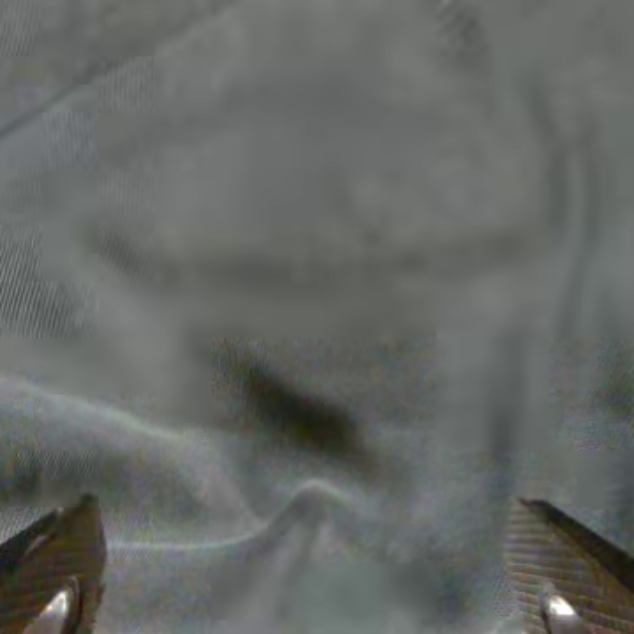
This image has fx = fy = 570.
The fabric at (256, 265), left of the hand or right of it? left
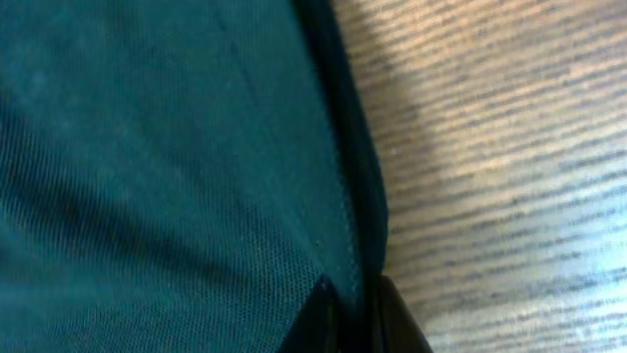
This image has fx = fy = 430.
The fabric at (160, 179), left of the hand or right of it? left
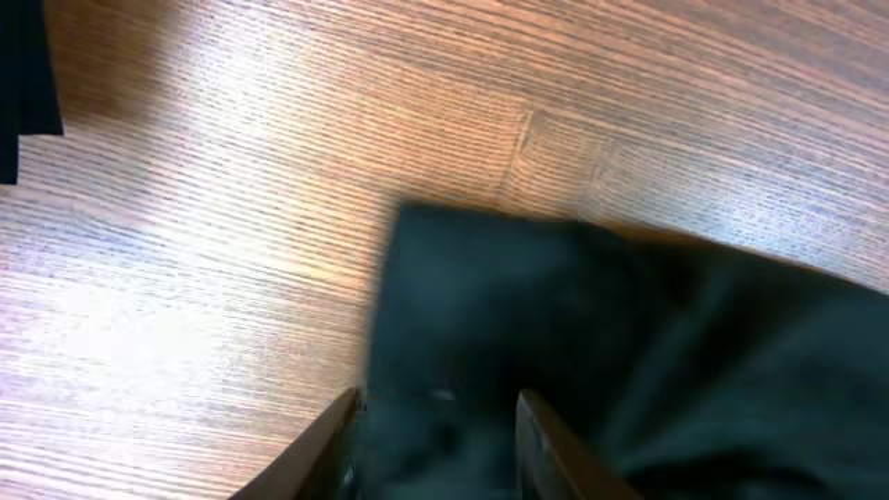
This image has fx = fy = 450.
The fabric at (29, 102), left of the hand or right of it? left
